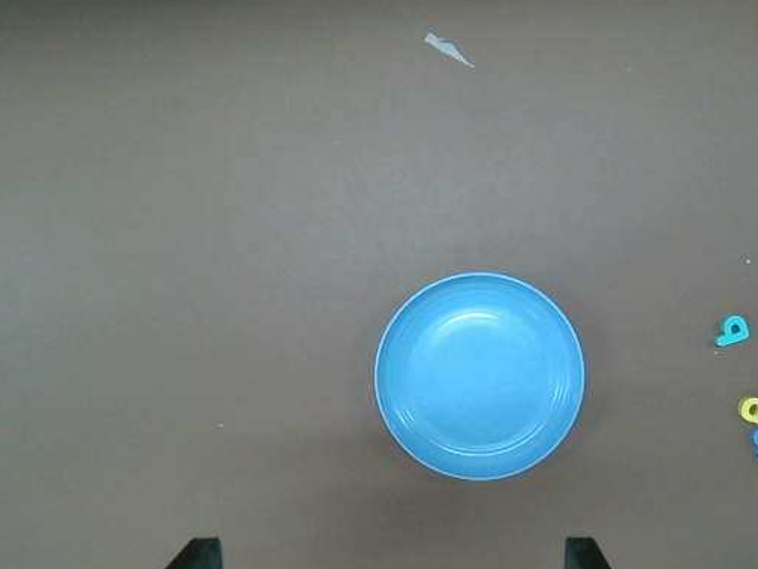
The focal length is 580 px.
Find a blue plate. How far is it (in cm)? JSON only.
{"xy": [478, 370], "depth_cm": 56.4}
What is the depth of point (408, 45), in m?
0.550
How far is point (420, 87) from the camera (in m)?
0.553
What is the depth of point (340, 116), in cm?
55.6
